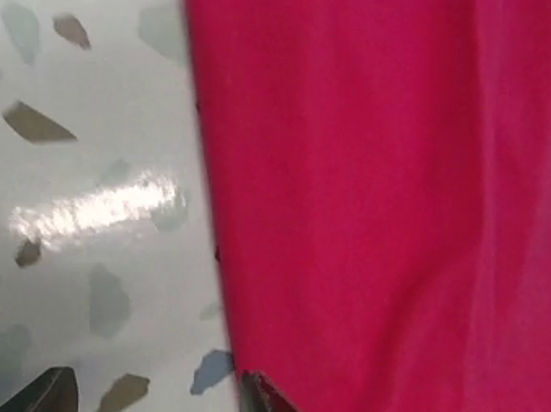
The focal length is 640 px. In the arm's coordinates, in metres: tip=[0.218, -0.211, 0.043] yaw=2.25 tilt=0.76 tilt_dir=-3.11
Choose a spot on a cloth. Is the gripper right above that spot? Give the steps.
Cloth: pixel (411, 43)
Where the gripper would land: (95, 333)
Gap right in the image ~ 0.108 m
Gap up in the image ~ 0.083 m
Image right, in the arm's axes = (cos(yaw), sin(yaw)) = (cos(2.25), sin(2.25)) = (-0.628, 0.778)
Image up, in the arm's axes = (-sin(yaw), cos(yaw)) = (-0.778, -0.628)
Move = gap right * image right + gap up * image up = 0.108 * (-0.628, 0.778) + 0.083 * (-0.778, -0.628) = (-0.132, 0.032) m
Goal = tip + move = (0.218, -0.211) + (-0.132, 0.032) = (0.086, -0.179) m
Length of the move = sqrt((-0.132)**2 + 0.032**2) = 0.136 m
Lined up (within 0.02 m)? 0.136 >= 0.02, so no
